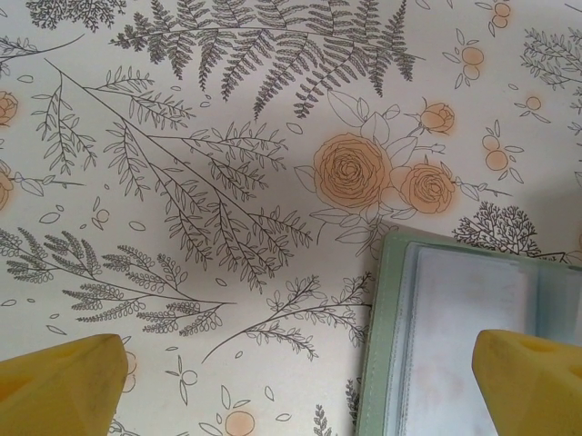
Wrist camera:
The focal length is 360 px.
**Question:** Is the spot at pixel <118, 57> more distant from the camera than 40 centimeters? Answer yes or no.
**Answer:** No

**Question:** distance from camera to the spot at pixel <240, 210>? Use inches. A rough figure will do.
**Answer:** About 7 inches

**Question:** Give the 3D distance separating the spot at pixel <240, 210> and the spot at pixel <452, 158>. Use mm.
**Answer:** About 114 millimeters

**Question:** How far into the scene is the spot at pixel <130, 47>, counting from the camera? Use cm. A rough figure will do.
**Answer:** About 18 centimeters

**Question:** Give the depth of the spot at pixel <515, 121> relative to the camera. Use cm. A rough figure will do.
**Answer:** About 19 centimeters

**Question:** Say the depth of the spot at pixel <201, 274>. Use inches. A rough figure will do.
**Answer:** About 7 inches

